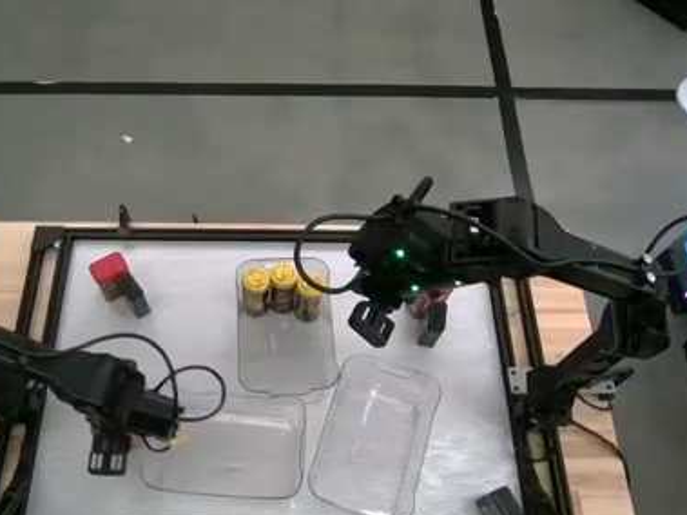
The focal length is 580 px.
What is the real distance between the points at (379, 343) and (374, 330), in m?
0.019
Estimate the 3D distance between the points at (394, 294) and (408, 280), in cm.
4.1
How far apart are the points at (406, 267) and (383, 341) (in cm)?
9.2
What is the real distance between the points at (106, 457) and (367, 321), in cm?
44.7
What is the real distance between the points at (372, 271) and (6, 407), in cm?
60.7
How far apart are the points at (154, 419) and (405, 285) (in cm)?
37.0
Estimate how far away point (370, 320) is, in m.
0.675
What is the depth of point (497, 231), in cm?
56.2
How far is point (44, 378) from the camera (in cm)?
69.9
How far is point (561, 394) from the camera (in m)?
0.879
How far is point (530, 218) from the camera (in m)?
0.560
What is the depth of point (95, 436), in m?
0.897
